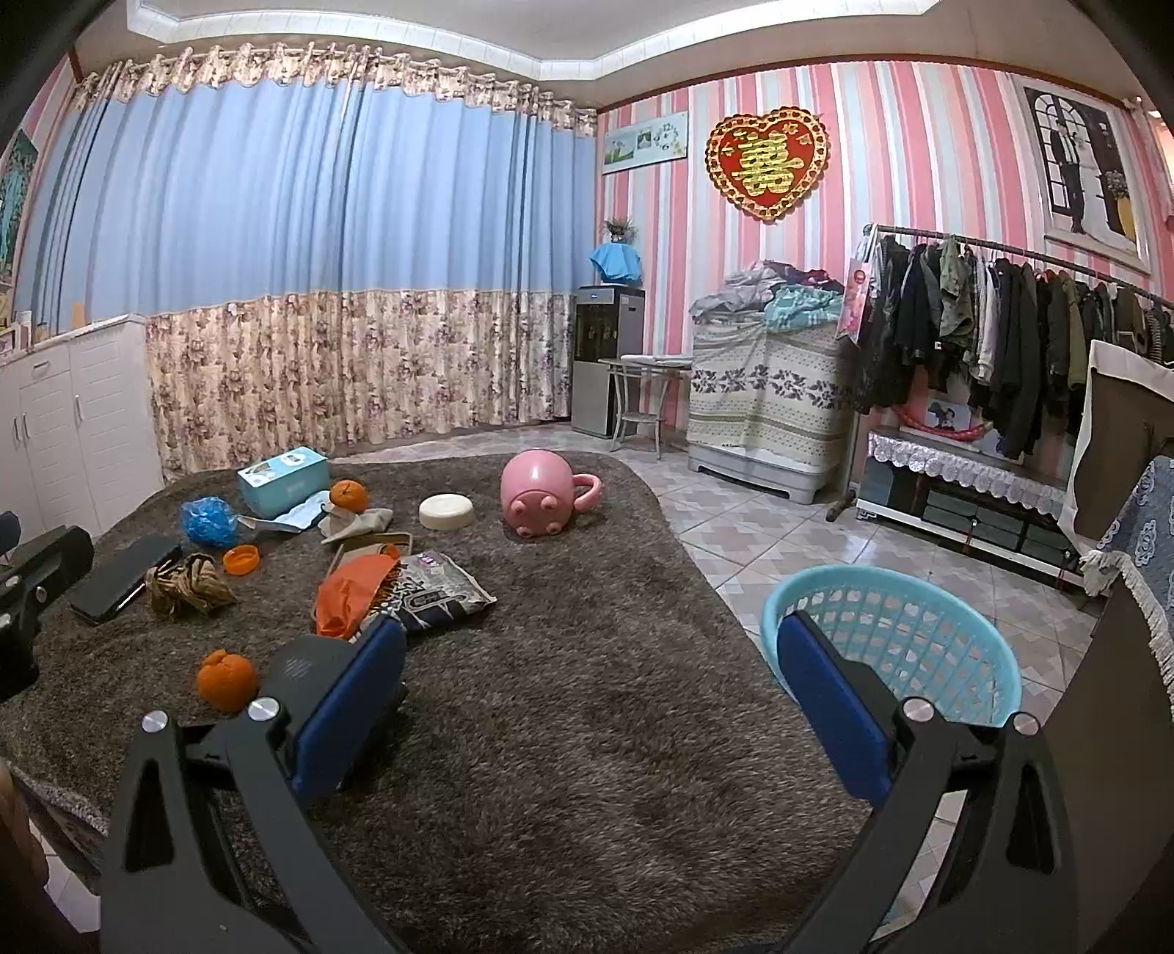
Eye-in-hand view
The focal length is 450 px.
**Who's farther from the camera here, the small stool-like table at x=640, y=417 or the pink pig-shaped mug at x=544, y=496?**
the small stool-like table

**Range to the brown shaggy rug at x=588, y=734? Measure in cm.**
22.2 centimetres

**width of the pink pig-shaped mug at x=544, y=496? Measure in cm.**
8.8 centimetres

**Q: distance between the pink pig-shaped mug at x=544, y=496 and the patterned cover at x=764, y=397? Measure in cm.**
184.3 centimetres

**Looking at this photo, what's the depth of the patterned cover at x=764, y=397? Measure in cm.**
200.4 centimetres

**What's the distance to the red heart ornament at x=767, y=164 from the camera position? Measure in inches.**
80.6 inches

